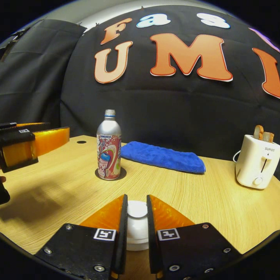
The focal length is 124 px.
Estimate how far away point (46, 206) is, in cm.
17.5
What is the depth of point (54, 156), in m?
0.431
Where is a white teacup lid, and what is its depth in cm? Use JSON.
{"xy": [137, 210], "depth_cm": 11.3}
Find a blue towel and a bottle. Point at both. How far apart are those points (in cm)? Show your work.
Blue towel: at (163, 157), depth ≈ 43.9 cm
Bottle: at (108, 150), depth ≈ 27.6 cm
Offset in the image plane ≈ 16.9 cm
Depth offset = 43.9 - 27.6 = 16.3 cm
Straight-line distance = √(offset in the image plane² + depth offset²) = √(16.9² + 16.3²) = 23.5 cm
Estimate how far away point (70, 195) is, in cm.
23.2
